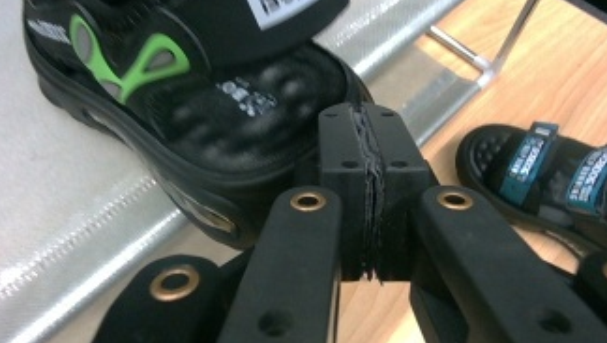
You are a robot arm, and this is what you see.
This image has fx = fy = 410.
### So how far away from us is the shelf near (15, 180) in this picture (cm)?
approximately 16.2 centimetres

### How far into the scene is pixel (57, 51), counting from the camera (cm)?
approximately 15.1 centimetres

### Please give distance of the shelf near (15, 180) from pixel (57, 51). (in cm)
approximately 5.3 centimetres

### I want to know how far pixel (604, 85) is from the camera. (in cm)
approximately 39.2 centimetres

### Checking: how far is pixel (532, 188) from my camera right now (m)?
approximately 0.292 metres

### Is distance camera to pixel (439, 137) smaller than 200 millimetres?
no

